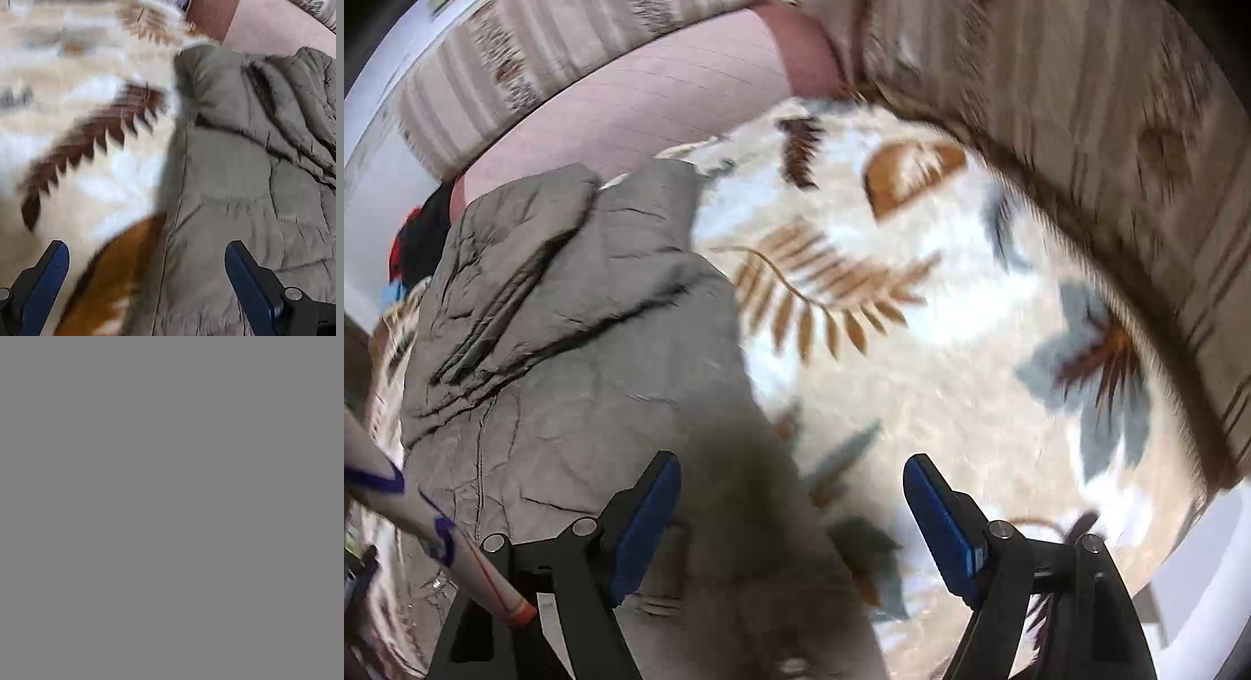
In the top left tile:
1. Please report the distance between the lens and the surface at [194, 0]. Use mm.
517
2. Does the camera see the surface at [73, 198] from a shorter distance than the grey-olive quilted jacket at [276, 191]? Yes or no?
yes
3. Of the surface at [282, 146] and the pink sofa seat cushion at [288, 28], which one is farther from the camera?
pink sofa seat cushion at [288, 28]
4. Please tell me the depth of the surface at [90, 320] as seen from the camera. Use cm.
13.3
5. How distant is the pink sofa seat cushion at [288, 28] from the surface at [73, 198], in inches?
24.9
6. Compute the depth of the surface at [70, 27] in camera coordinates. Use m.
0.332
